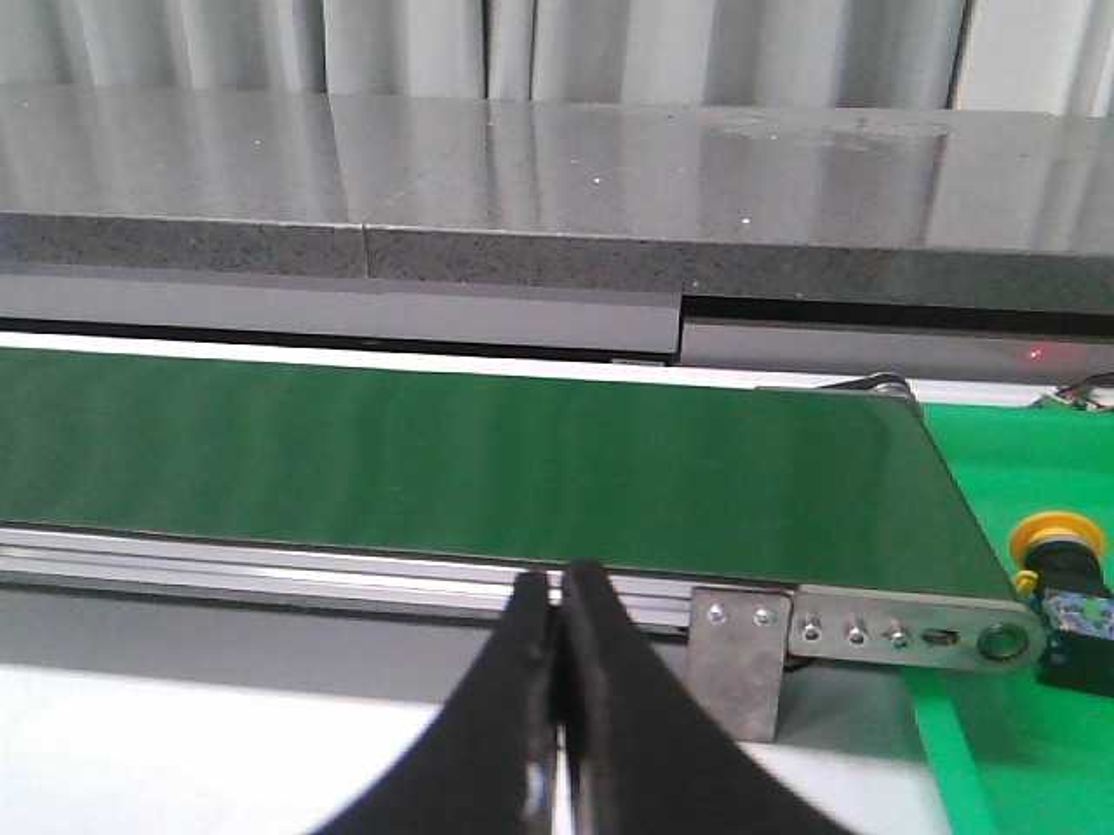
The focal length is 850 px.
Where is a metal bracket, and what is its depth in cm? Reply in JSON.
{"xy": [740, 653], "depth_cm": 29.5}
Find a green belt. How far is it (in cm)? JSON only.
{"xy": [472, 460], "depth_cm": 35.9}
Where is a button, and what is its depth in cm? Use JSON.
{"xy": [1062, 583], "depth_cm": 34.6}
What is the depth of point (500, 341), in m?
0.619
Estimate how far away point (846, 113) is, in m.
1.041
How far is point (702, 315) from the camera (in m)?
0.596
